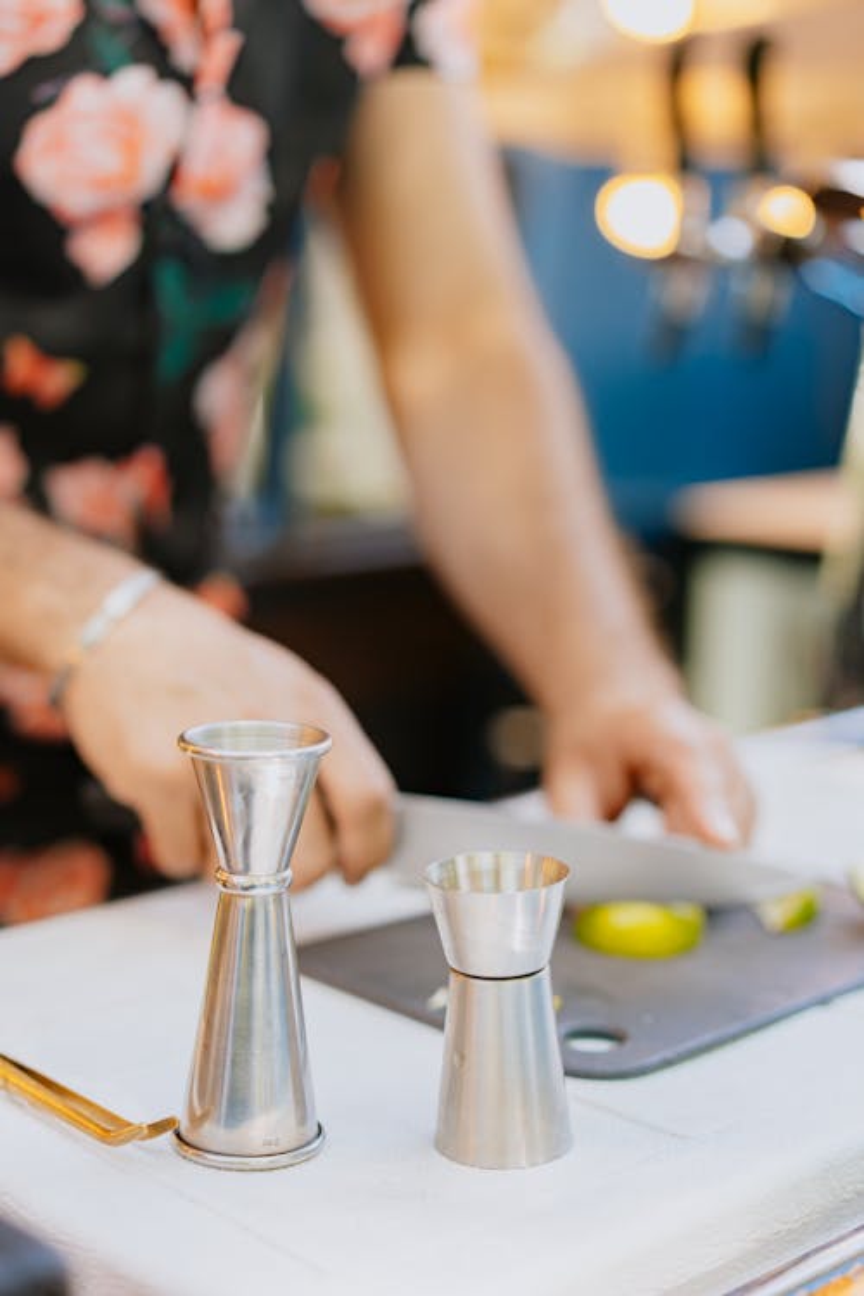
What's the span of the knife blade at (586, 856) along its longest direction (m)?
0.165 metres

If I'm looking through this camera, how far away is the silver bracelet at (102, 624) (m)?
1.047 metres

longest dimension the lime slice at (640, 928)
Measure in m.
0.050 metres

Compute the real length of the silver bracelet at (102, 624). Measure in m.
0.064 metres

